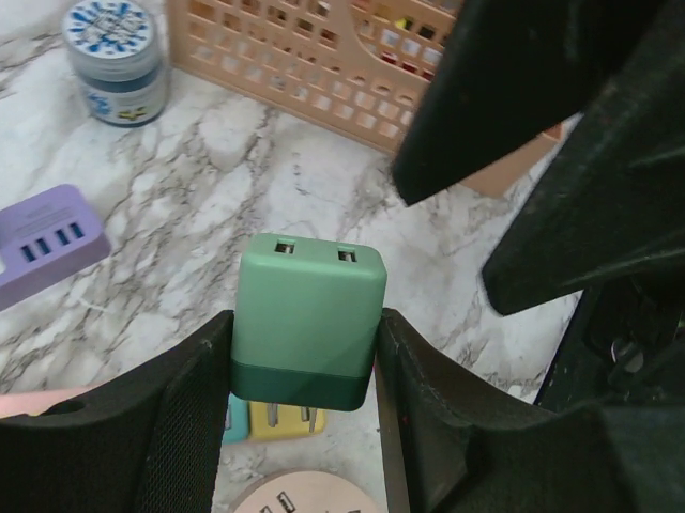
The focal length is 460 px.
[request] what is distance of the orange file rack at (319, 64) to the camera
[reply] 0.359 meters
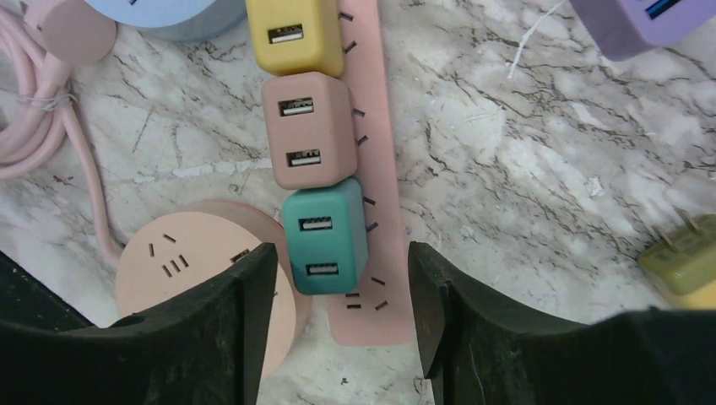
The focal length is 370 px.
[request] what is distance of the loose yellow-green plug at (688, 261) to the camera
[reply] 0.165 meters
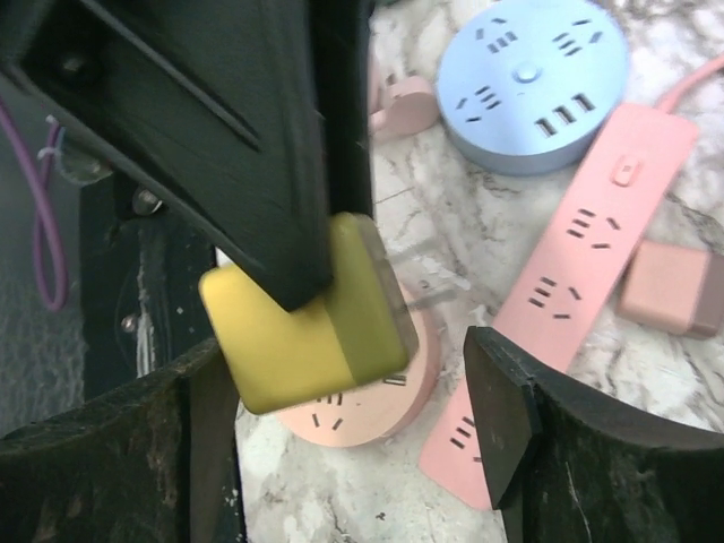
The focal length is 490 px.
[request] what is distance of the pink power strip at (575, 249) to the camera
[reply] 0.252 meters
